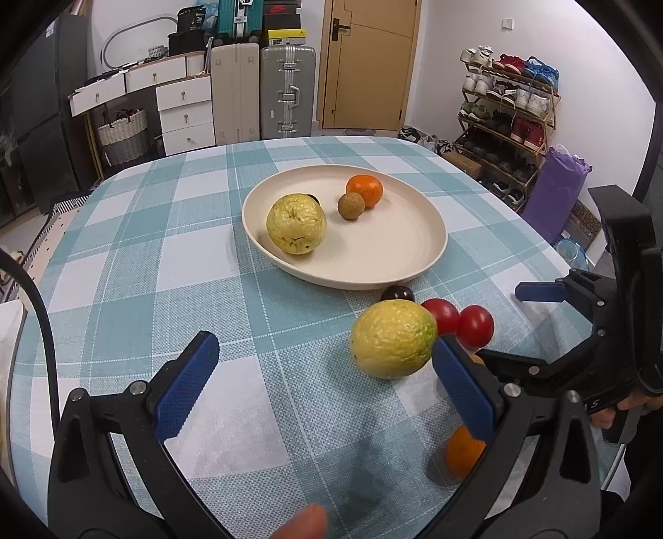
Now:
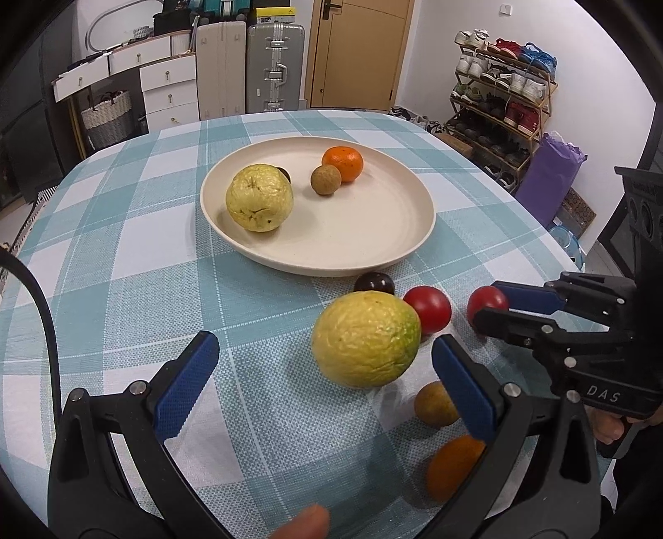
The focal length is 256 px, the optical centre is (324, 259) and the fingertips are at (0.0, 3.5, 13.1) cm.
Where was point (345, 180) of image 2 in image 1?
[368, 206]
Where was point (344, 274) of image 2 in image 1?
[372, 288]
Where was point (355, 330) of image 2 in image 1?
[388, 328]
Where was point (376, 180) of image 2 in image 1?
[394, 205]
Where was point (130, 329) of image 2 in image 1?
[180, 336]
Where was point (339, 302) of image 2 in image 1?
[373, 308]
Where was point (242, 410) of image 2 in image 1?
[289, 402]
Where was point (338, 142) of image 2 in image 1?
[359, 171]
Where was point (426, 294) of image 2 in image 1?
[439, 305]
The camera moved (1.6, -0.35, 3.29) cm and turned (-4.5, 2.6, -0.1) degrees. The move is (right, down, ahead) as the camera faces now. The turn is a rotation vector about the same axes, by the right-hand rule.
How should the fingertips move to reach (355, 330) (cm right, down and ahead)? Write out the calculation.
Same point in image 1: (388, 328)
Lens distortion: too large to triangulate
Depth by eye ≈ 11.1 cm
Right of the camera = (x - centre x) × depth / focal length = (355 - 324) × 11.1 / 256 = 1.3 cm
Down from the camera = (y - centre y) × depth / focal length = (330 - 259) × 11.1 / 256 = 3.1 cm
From the fingertips = (right, down, depth) - fingertips = (1.3, 3.1, 11.1) - (0.0, 3.5, 13.1) = (1.3, -0.4, -2.0) cm
Would the fingertips close on that exact spot? yes
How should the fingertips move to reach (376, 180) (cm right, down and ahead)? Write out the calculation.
Same point in image 1: (394, 205)
Lens distortion: small
Without the rotation = (394, 205) rotated by (4.5, -2.6, 0.1) degrees = (383, 184)
Shift in x = 383 - 376 = 7 px, too small to triangulate
Depth by eye ≈ 27.9 cm
Right of the camera ≈ 5.9 cm
Down from the camera ≈ -9.0 cm
From the fingertips = (right, down, depth) - fingertips = (5.9, -9.0, 27.9) - (0.0, 3.5, 13.1) = (5.9, -12.5, 14.8) cm
Would the fingertips close on that exact spot? no
